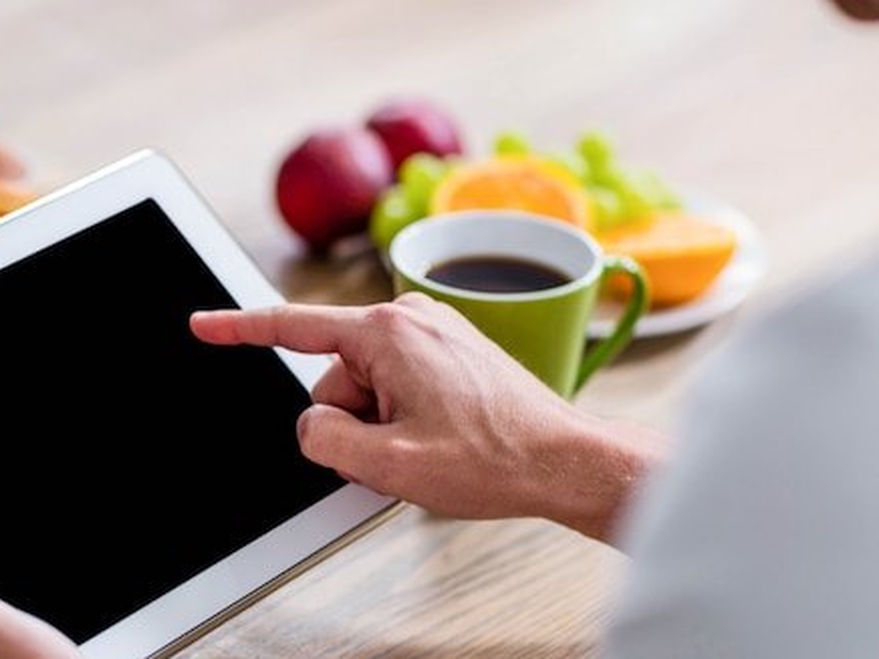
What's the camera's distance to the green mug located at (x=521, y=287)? I'd estimate 103.6 cm.
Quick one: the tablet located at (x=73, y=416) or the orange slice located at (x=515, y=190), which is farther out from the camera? The orange slice sits farther back.
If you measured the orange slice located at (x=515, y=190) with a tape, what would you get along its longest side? 7.2 cm end to end.
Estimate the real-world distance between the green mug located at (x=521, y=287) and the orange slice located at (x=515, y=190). 12.7 cm
